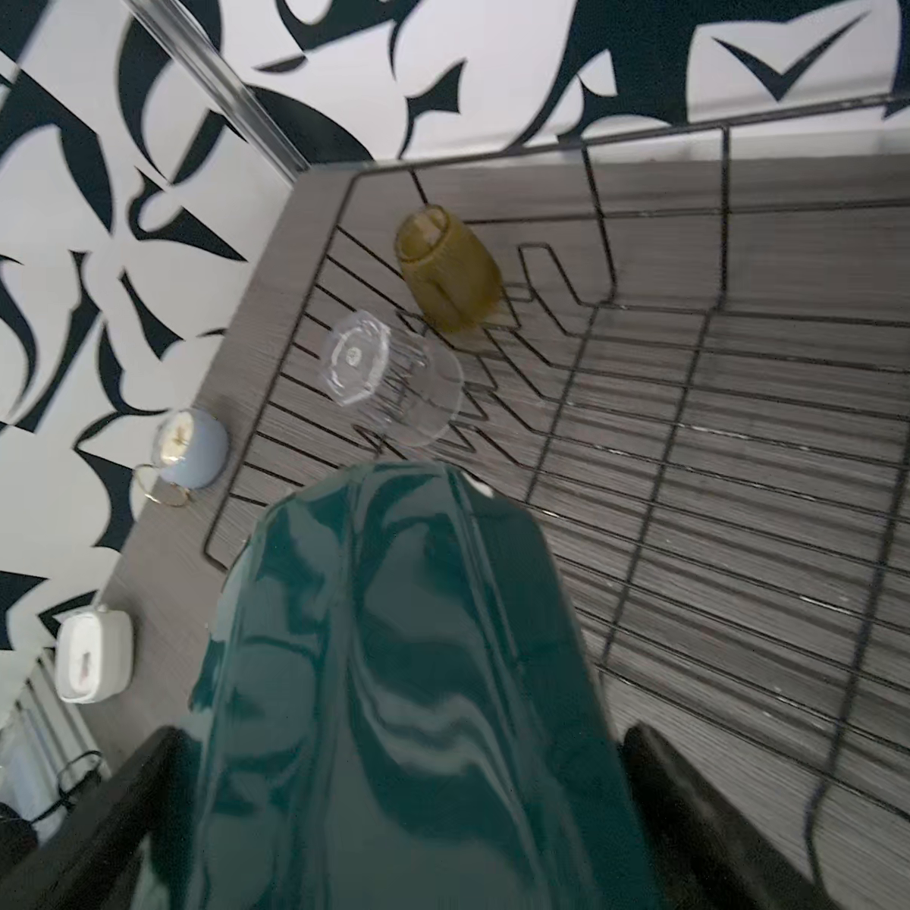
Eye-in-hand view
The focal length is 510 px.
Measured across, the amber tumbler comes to 2.6 in.
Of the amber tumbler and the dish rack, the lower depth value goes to the dish rack.
